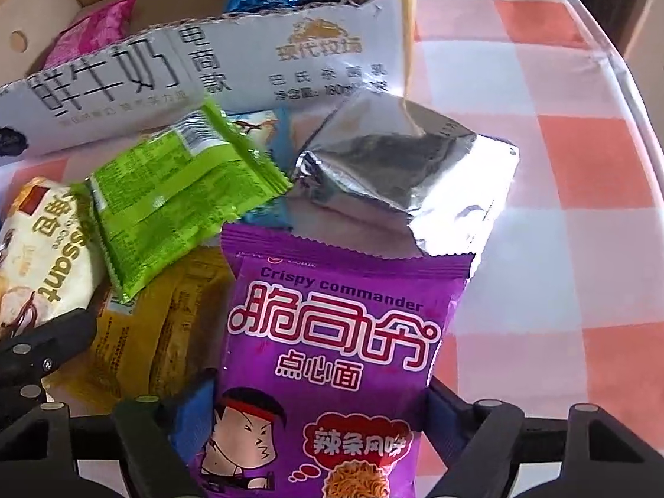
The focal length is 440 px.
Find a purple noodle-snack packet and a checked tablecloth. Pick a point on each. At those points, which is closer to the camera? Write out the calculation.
Purple noodle-snack packet: pixel (337, 341), depth ≈ 12.6 cm
Checked tablecloth: pixel (568, 170), depth ≈ 18.2 cm
Depths: 12.6 < 18.2
Answer: purple noodle-snack packet
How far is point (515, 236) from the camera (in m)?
0.176
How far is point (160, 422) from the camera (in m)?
0.092
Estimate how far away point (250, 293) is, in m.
0.133
